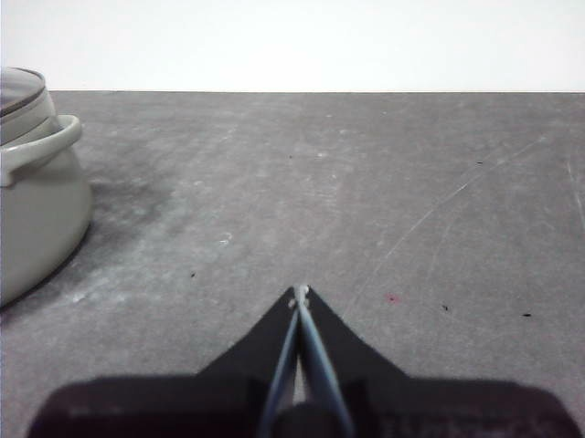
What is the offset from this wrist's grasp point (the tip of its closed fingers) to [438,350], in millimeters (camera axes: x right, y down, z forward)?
(87, 58, 125)

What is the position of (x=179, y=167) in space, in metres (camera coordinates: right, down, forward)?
(-0.148, -0.062, 0.509)

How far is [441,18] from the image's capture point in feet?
2.131

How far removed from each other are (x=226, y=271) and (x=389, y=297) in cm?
13.1

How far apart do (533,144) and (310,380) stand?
0.506 meters

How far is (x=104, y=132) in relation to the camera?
0.626 meters

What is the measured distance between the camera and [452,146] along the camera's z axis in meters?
0.512

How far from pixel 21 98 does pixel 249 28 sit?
0.505m

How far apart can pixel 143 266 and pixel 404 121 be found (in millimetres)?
418

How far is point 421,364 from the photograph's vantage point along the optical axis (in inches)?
9.90

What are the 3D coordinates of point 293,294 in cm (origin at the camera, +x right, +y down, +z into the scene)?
(-0.2, 2.2, 11.9)

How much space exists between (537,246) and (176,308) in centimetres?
28.9

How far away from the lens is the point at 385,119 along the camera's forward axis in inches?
23.82

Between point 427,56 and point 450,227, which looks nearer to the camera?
point 450,227

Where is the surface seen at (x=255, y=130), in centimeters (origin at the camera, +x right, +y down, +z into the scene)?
(-6.5, -12.7, 60.0)

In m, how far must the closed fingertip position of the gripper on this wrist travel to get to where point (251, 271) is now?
0.204

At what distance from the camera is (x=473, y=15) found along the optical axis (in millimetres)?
638

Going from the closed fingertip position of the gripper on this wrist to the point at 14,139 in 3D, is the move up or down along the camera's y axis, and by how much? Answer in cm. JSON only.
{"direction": "up", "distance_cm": 7.9}

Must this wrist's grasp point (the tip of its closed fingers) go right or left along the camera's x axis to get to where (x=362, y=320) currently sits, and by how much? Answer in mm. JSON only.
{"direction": "right", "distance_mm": 43}

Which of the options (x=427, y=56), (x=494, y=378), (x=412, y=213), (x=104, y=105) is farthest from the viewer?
(x=104, y=105)

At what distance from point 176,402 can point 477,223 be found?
0.365 m

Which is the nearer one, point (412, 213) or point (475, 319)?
point (475, 319)

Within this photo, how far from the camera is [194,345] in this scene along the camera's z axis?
27.4 cm

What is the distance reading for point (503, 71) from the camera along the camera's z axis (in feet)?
2.208

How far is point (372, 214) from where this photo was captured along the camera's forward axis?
39.3cm

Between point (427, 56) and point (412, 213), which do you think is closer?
point (412, 213)

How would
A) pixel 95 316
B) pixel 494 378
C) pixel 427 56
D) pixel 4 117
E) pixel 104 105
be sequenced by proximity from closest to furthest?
pixel 494 378 < pixel 4 117 < pixel 95 316 < pixel 427 56 < pixel 104 105
